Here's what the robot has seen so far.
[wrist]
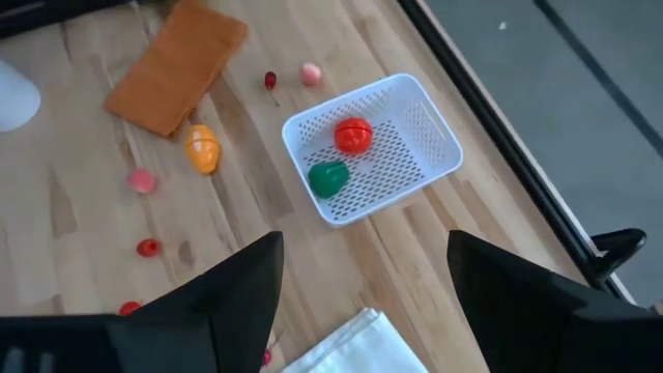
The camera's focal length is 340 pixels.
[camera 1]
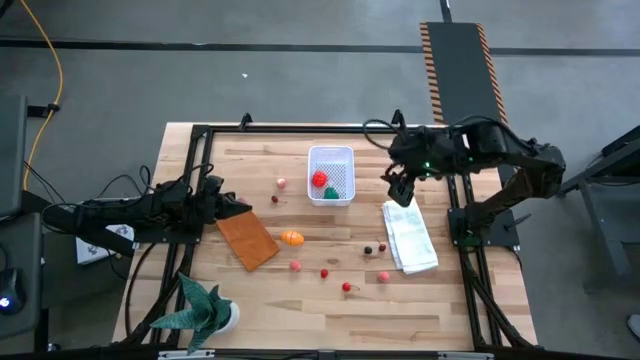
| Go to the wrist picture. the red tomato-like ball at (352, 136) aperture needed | 2.1 inches. |
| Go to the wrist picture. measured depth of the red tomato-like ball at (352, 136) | 17.8 inches. |
